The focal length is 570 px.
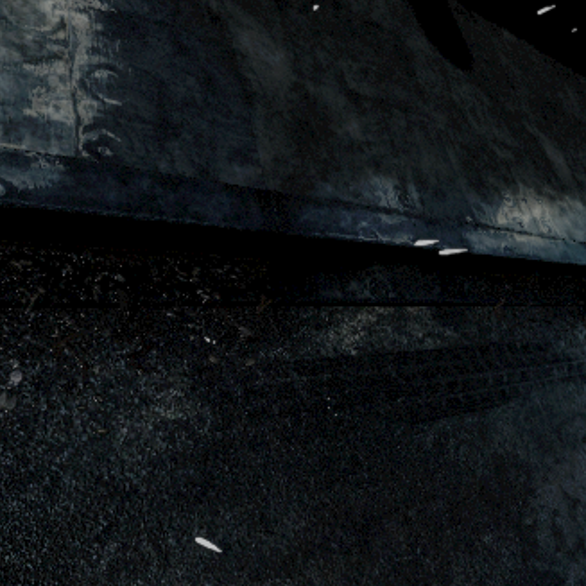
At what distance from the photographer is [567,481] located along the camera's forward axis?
5.08 m

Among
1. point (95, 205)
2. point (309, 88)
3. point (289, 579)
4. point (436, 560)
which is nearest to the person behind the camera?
point (95, 205)

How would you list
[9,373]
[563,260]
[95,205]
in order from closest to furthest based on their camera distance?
[9,373], [95,205], [563,260]

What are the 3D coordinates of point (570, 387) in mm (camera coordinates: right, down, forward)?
(2802, 926, 5756)

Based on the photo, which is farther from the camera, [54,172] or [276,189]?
[276,189]

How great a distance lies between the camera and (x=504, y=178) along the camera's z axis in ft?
20.6

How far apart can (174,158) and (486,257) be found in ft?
10.4

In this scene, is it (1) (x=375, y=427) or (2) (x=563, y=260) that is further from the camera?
(2) (x=563, y=260)

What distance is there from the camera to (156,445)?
3108mm

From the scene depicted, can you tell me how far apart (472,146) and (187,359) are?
4.27 meters

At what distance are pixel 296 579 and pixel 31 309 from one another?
195 centimetres

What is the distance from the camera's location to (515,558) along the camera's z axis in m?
4.32

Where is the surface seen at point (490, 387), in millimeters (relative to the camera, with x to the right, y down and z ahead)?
(1699, 784, 4959)

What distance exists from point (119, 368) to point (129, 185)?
981mm

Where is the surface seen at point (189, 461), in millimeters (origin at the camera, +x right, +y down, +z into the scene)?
(-517, 834, 3176)

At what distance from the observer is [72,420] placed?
292 centimetres

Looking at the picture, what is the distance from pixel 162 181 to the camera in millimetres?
3371

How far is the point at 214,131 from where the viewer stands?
382 cm

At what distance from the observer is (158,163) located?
3.44 m

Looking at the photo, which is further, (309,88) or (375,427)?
(309,88)

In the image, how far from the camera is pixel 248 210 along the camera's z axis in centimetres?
369

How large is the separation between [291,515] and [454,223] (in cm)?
295

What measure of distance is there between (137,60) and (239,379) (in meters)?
2.14
